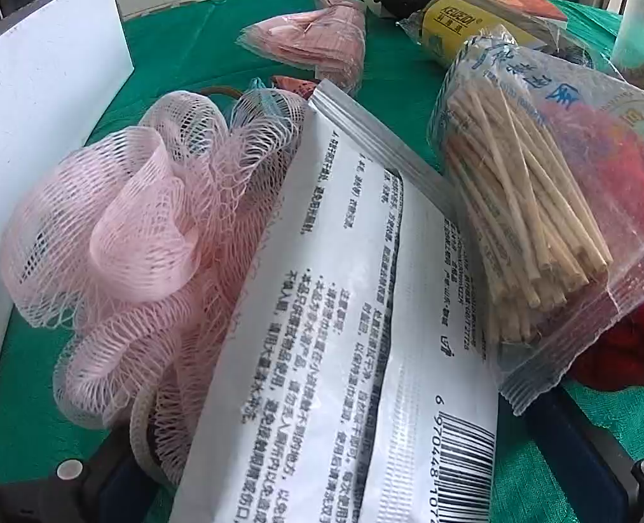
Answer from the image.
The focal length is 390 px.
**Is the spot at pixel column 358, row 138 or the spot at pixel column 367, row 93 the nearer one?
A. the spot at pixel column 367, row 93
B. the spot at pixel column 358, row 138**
B.

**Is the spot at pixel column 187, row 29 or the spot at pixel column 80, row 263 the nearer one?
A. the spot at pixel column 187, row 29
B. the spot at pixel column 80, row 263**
B.

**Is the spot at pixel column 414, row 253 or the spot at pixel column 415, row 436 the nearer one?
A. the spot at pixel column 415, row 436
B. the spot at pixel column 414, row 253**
A.

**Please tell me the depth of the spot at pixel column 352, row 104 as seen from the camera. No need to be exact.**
4 inches

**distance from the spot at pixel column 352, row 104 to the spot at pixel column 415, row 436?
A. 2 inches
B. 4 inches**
B.

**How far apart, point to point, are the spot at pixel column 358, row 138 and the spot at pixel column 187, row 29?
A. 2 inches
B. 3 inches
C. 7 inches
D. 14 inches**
D.

